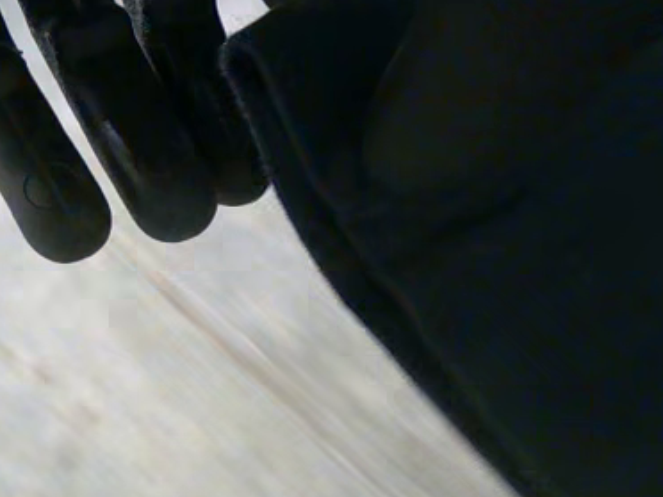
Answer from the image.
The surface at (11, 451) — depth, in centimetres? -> 58.0 cm
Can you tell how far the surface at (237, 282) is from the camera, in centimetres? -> 66.7 cm
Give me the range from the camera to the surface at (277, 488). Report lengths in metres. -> 0.549 m
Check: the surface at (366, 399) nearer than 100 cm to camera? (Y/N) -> Y
